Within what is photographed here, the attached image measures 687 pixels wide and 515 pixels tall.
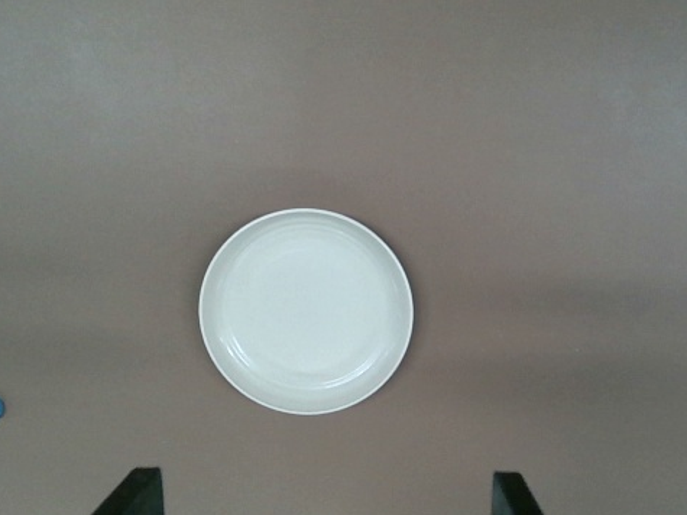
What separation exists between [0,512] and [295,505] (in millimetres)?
316

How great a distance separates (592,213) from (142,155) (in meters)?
0.423

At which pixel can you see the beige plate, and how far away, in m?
(307, 310), 0.541 m

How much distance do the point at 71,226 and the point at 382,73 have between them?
325mm

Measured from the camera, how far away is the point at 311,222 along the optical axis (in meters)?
0.517

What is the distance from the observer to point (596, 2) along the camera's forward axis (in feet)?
1.600

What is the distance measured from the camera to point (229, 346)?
545 mm

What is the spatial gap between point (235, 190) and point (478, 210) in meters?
0.228

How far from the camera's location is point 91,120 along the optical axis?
20.67 inches

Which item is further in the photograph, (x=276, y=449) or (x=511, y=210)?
(x=276, y=449)

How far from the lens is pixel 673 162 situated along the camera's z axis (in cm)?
50.7

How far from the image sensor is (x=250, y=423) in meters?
0.570

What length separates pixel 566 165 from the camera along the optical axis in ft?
1.680

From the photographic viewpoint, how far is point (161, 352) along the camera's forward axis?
561 millimetres

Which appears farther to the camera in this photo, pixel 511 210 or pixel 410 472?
pixel 410 472

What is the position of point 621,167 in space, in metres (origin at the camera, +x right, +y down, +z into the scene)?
(0.258, -0.084, 0.510)

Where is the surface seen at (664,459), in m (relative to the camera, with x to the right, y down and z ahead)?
(0.335, 0.210, 0.556)
